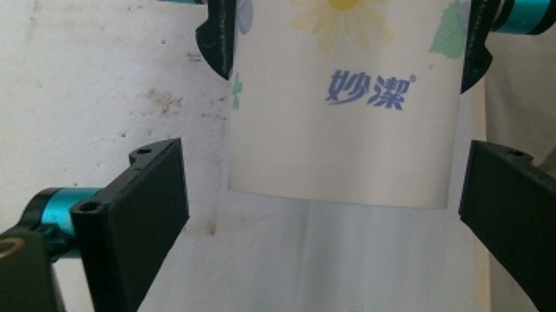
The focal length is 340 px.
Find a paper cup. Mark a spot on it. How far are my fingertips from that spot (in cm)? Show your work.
Where the fingertips would meet: at (322, 175), depth ≈ 11.4 cm
Paper cup: at (345, 122), depth ≈ 6.7 cm
Ahead = object depth - fingertip depth = 6.7 - 11.4 = -4.7 cm
Right of the fingertips ≈ 0.1 cm
Down from the fingertips ≈ -1.3 cm
Straight-line distance = sqrt(ahead^2 + right^2 + down^2) = sqrt((-4.7)^2 + 0.1^2 + (-1.3)^2) = 4.9 cm
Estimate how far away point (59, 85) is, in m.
0.193
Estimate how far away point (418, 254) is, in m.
0.181
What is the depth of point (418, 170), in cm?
7.0
